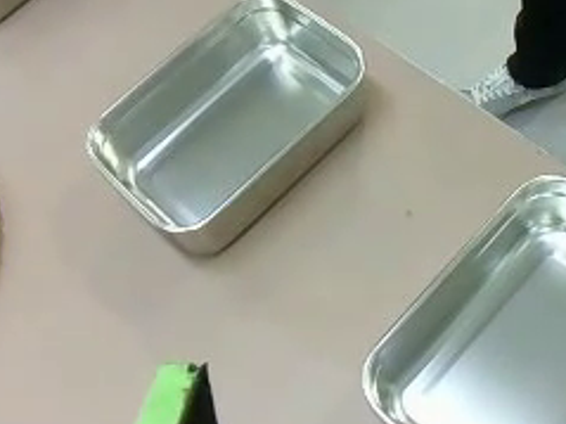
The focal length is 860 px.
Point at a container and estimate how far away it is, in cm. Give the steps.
Pixel: (230, 121)
Edge pixels: (137, 207), (329, 27)
Apparent span = sqrt((329 - 137)^2 + (207 - 27)^2) = 263 px
True span: about 18.9 cm
Distance from the camera = focal length * true span / apparent span = 860 * 18.9 / 263 = 61.8 cm
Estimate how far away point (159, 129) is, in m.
0.62
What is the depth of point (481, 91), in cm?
164.6
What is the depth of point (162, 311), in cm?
55.3
